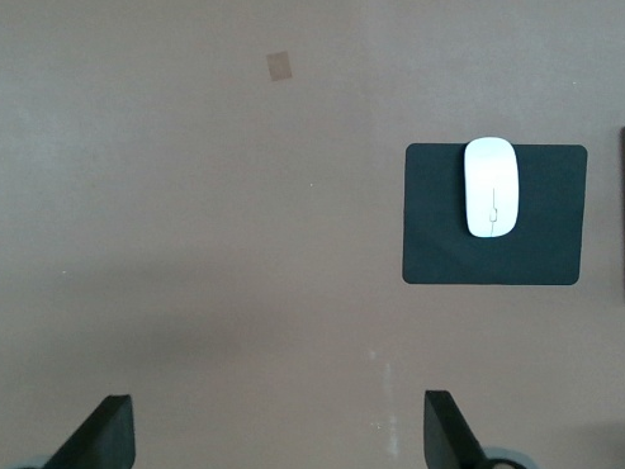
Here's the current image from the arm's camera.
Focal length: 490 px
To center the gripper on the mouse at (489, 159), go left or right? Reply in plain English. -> It's right for the mouse at (489, 159).
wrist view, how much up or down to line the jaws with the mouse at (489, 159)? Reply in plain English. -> 9.2 centimeters up in the tool frame.
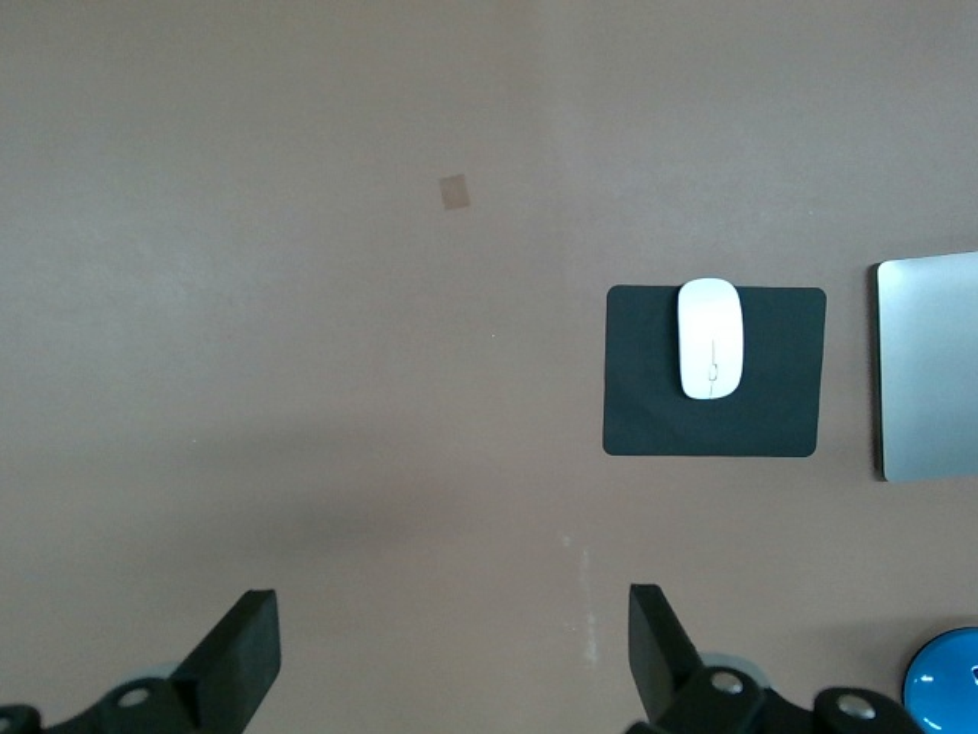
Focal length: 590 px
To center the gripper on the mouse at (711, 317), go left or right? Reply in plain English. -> It's right for the mouse at (711, 317).
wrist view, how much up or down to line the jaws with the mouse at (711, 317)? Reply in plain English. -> 8.0 centimeters up in the tool frame.
